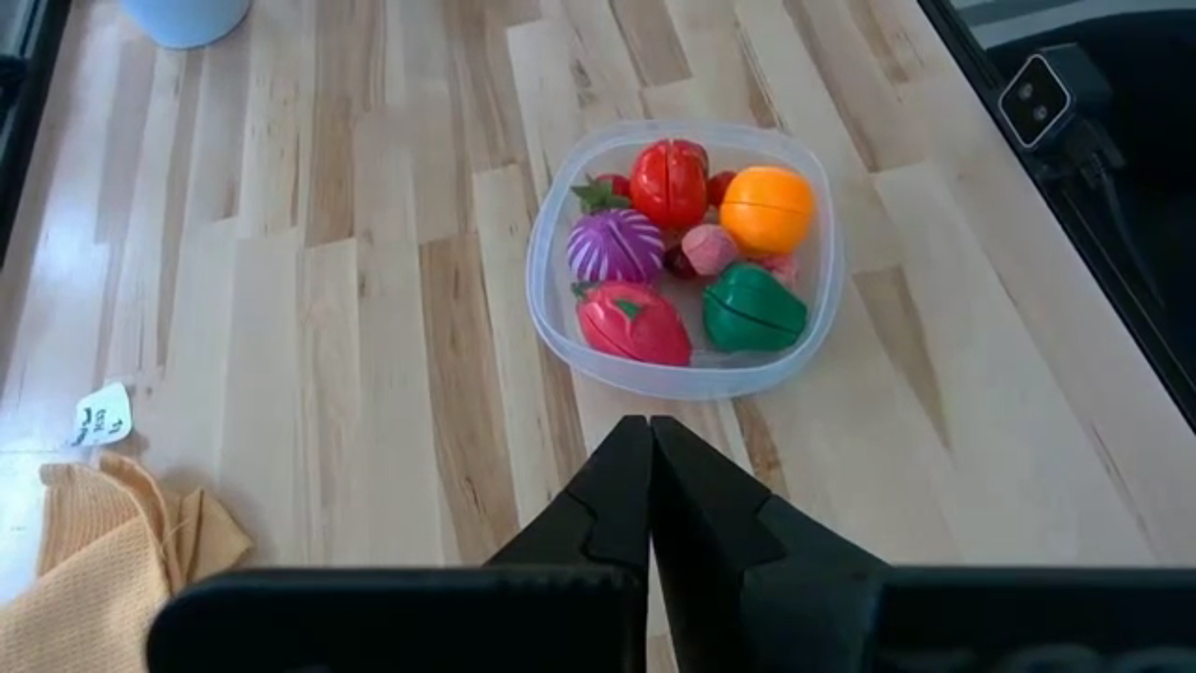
The container @ [724, 374] has a depth from the camera of 33.4 cm.
The container @ [724, 374] is roughly 20.0 cm across.
The estimated width of the orange fruit is 5.2 cm.
To grasp the red tomato @ [669, 165], the gripper must open about 4.3 cm.
